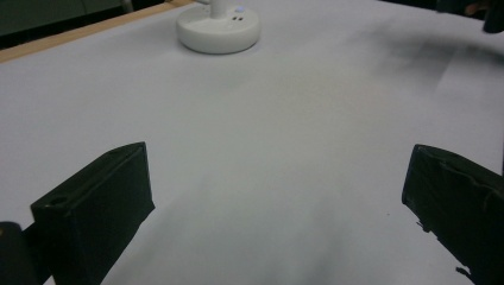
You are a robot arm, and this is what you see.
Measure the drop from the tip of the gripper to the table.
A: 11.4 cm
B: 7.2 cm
B
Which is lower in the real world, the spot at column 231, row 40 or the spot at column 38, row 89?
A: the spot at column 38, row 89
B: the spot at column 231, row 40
A
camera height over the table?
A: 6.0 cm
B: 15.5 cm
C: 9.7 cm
B
